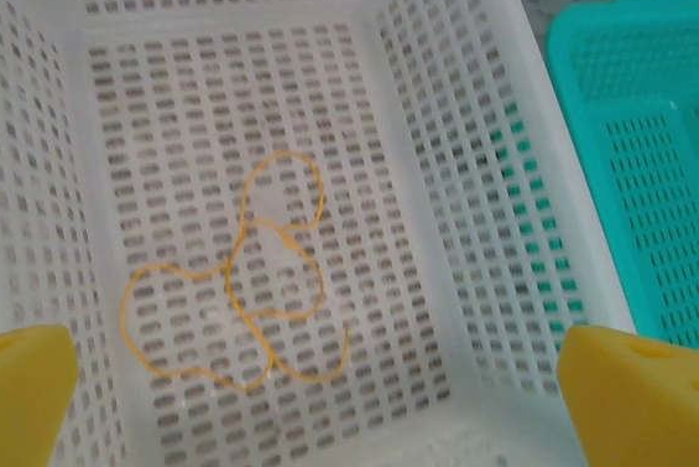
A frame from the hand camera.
How should I move — left/right, up/down — so the gripper aims at the white basket @ (x=136, y=34)?
You'd go 0.108 metres to the left and 0.020 metres up.
Do we move right or left to line up with the teal basket @ (x=622, y=57)?
Right.
how far ahead of the gripper tips is the teal basket @ (x=622, y=57) along its axis
The teal basket @ (x=622, y=57) is 0.255 metres ahead.
